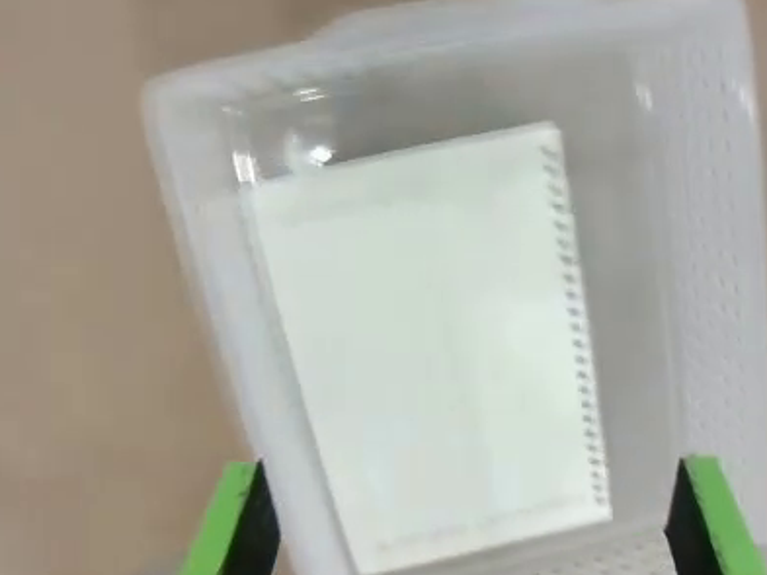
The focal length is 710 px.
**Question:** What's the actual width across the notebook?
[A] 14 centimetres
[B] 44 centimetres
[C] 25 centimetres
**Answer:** A

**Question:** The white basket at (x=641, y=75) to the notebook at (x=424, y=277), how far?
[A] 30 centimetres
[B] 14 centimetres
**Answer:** B

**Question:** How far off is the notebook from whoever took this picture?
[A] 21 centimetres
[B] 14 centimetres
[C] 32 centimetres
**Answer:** C

